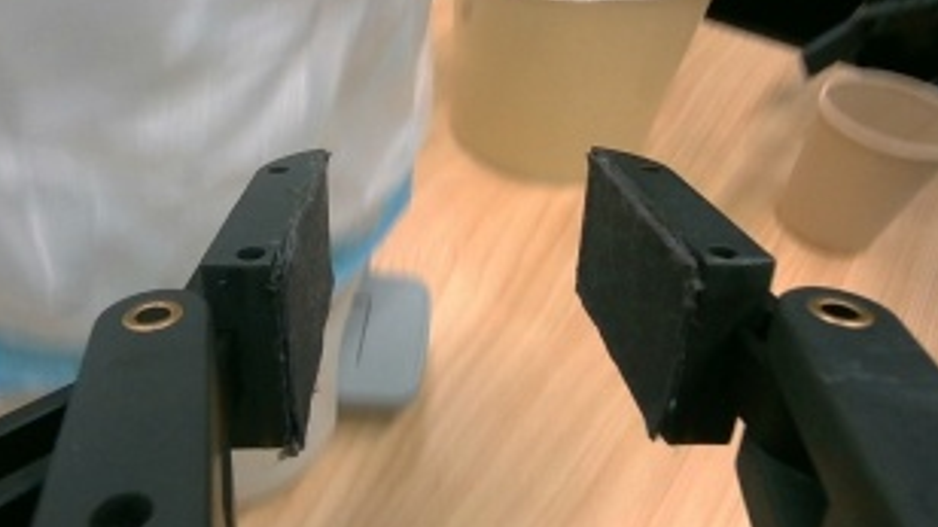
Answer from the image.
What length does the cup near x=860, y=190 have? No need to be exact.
100 millimeters

